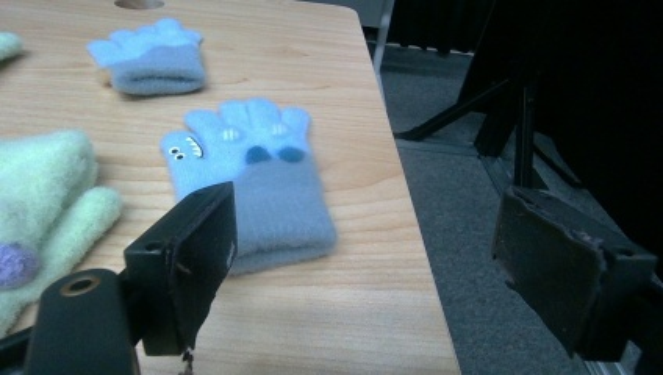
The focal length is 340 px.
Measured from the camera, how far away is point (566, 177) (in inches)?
49.71

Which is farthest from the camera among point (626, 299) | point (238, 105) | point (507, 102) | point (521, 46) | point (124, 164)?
point (507, 102)

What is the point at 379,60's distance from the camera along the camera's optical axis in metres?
1.622

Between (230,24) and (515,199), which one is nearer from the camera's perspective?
(515,199)

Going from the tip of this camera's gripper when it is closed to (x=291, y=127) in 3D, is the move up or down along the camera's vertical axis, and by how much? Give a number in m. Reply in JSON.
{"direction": "up", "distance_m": 0.043}

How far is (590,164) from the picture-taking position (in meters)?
1.184

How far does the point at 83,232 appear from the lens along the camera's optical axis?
0.134m

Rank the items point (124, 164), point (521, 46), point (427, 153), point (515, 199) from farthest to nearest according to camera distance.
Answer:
point (427, 153) → point (521, 46) → point (124, 164) → point (515, 199)

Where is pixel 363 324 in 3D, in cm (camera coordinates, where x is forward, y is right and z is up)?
(13.0, 1.3, -5.3)

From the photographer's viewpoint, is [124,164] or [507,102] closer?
[124,164]

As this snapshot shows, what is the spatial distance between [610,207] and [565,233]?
1370mm

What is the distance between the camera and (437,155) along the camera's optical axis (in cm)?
131.0

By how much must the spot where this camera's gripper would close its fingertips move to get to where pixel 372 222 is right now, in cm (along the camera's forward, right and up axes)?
(5.8, 1.2, -1.1)

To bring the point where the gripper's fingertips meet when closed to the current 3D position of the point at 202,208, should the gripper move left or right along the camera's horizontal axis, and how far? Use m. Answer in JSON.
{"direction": "left", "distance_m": 0.039}

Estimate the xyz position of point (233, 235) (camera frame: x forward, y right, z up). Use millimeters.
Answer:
(97, -28, -14)

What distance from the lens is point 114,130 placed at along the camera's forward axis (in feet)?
0.656

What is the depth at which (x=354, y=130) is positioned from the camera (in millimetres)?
231

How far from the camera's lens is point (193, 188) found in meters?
0.161

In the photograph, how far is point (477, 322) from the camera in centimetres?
81.7

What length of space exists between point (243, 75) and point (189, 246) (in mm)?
229

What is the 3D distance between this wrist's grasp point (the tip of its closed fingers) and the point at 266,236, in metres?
0.042

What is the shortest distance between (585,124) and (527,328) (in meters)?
0.791

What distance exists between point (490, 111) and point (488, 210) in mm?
387

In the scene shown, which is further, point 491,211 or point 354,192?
point 491,211

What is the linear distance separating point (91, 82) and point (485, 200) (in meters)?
1.150

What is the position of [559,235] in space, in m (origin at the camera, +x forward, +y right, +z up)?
(0.070, 0.047, -0.010)

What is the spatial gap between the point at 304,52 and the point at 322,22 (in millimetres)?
98
